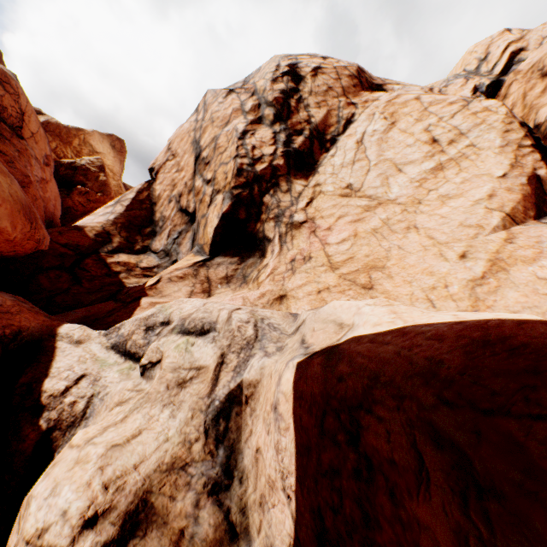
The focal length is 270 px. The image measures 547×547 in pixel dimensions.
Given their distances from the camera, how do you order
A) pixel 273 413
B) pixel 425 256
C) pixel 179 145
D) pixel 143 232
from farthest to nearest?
pixel 179 145, pixel 143 232, pixel 425 256, pixel 273 413

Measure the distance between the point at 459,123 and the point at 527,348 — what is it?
53.0 ft

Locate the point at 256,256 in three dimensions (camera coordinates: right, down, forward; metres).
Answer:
(-0.87, -0.87, 14.24)

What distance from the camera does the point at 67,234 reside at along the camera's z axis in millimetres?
16172

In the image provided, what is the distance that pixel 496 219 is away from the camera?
910cm

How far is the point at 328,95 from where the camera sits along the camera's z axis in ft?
57.7

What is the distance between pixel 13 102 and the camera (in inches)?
898

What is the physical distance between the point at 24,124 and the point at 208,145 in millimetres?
18908

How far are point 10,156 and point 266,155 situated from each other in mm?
17899

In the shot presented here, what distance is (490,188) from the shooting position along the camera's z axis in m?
10.2

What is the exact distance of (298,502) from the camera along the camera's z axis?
219 centimetres

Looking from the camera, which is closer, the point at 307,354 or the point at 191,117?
the point at 307,354

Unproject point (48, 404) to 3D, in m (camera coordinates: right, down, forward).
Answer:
(-4.73, 2.76, 5.75)

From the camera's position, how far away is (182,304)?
7012 mm

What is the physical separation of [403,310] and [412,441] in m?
1.70

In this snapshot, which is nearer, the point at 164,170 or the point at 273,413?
the point at 273,413

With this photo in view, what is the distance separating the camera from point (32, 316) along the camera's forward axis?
724cm

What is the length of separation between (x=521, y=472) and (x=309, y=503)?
1575mm

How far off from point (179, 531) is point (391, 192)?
44.6 ft

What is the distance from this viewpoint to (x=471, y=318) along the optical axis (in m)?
2.10

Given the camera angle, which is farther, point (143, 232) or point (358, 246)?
point (143, 232)

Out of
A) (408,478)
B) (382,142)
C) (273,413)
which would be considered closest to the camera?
(408,478)

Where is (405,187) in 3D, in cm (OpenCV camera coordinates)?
(613, -398, 1269)
